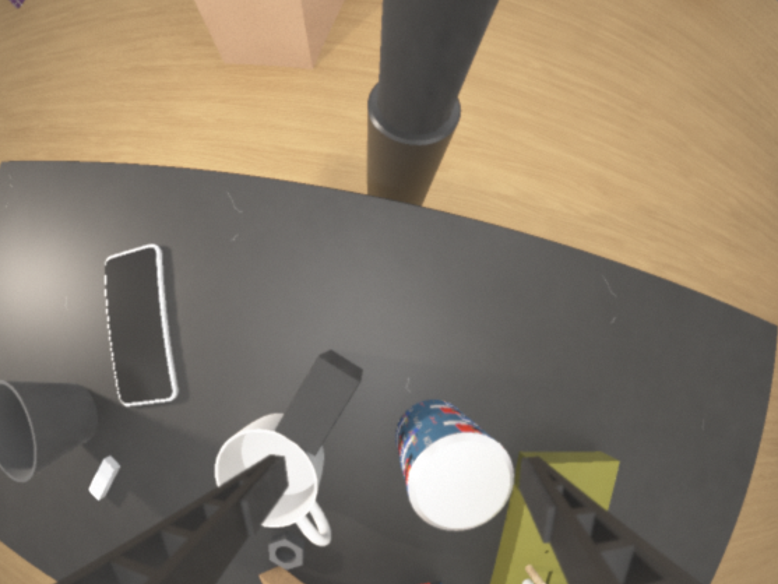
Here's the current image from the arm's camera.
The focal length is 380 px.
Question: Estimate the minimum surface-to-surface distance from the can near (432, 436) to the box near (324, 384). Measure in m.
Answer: 0.049

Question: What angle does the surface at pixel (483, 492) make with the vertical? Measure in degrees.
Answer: 90

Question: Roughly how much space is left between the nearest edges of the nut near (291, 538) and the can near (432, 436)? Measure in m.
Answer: 0.131

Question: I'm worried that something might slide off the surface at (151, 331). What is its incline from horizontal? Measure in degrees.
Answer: 0

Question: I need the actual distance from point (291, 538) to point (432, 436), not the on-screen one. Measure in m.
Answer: 0.199

